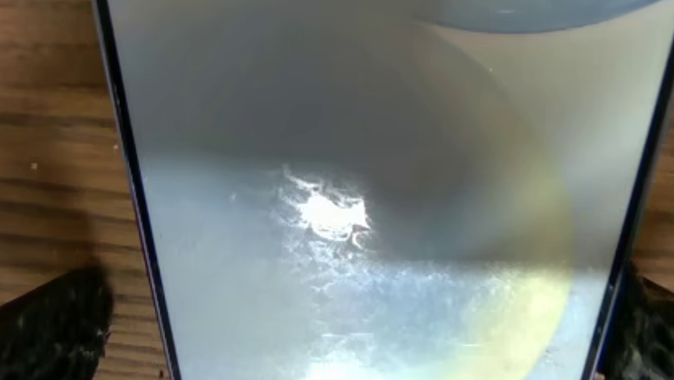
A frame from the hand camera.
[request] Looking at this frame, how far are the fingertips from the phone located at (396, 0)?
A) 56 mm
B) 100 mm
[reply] A
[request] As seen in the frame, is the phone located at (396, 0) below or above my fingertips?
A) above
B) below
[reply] A
